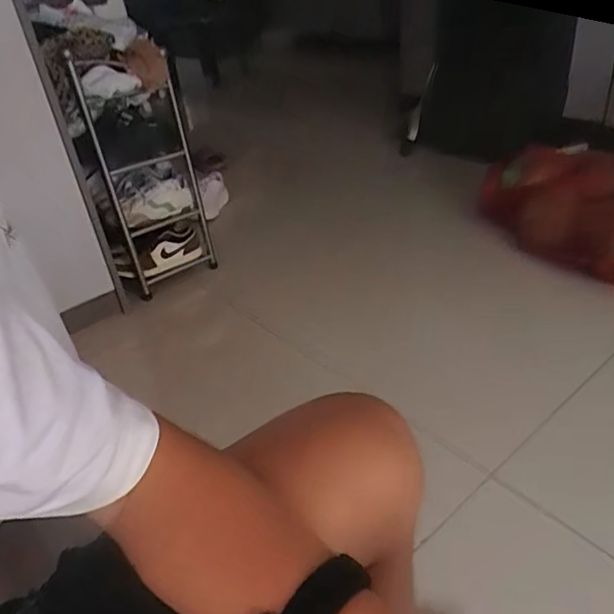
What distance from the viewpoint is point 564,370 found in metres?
1.46

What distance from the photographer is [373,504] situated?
33.9 centimetres

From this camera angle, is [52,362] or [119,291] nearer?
[52,362]

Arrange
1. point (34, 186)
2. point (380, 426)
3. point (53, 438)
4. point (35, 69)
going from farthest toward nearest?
point (34, 186) > point (35, 69) > point (380, 426) > point (53, 438)

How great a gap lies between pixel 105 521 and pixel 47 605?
9.4 centimetres

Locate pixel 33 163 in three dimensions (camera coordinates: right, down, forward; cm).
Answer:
(-63.2, -33.2, 126.5)

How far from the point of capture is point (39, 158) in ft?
4.15

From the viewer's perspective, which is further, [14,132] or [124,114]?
[124,114]

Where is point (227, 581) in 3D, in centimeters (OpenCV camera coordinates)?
(-4.0, 13.7, 27.4)

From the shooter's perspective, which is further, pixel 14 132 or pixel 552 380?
pixel 552 380

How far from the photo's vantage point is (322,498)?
1.113 ft

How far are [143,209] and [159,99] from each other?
29.7cm

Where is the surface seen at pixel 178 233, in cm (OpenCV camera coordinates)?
(-37.2, -21.2, 158.8)

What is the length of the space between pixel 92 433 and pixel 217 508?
0.254 ft

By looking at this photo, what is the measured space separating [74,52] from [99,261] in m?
0.48

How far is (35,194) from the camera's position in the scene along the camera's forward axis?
1296 millimetres

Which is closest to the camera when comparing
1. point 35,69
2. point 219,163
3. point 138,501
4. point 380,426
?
point 138,501

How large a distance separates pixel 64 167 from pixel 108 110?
0.29m

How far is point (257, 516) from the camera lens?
0.968ft

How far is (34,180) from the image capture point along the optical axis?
1.28 m

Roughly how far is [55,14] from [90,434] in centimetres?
139.3

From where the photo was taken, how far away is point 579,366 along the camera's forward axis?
1.40m

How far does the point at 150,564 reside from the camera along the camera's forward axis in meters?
0.30
